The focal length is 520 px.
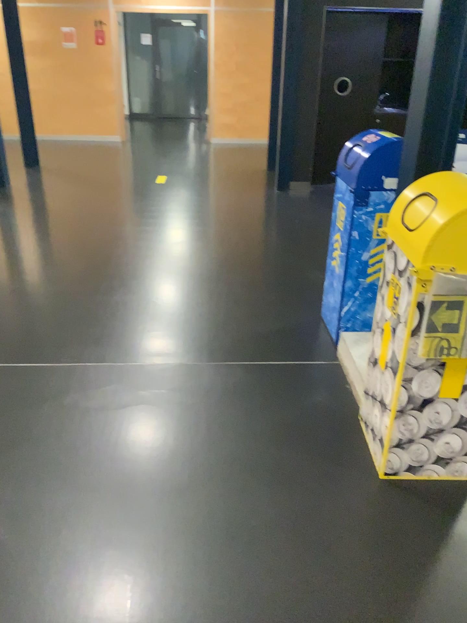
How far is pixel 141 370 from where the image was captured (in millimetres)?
2588

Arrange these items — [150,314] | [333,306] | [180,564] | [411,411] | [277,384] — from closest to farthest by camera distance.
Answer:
[180,564], [411,411], [277,384], [333,306], [150,314]

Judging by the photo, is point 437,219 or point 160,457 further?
point 160,457

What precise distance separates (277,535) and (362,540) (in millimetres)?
278

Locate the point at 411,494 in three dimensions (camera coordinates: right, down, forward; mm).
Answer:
(653, 692, 1896)

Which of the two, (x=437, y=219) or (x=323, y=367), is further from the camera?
(x=323, y=367)

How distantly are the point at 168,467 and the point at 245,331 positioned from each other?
1133 millimetres

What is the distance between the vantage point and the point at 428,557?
1.64 meters

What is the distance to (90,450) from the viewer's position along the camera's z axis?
2.05 meters

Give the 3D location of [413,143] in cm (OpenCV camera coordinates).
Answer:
(72, -64, 207)

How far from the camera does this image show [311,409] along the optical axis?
7.64 ft

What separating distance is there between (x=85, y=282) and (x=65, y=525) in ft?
6.81

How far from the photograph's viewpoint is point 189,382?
2.50 metres

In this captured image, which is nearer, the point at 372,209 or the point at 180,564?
the point at 180,564

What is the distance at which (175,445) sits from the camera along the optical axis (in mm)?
2090

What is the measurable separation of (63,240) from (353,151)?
2.73m

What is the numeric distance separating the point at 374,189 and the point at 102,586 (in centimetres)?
199

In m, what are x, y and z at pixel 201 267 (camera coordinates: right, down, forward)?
(-0.23, -0.27, 3.82)

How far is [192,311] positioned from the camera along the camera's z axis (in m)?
3.17

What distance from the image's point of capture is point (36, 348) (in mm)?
2754

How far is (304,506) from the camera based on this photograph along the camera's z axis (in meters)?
1.82

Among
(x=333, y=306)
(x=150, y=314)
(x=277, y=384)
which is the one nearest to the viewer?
(x=277, y=384)

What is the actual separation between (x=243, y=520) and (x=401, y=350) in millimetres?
785
